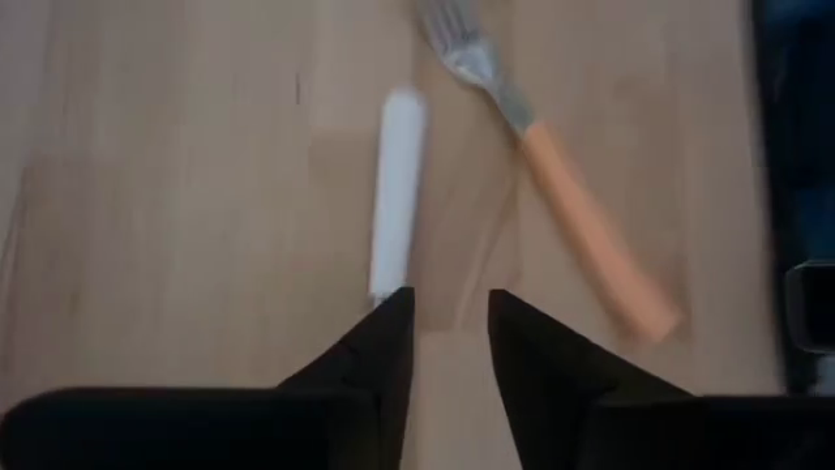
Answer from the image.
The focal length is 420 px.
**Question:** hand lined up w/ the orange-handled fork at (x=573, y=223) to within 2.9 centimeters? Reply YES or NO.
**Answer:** NO

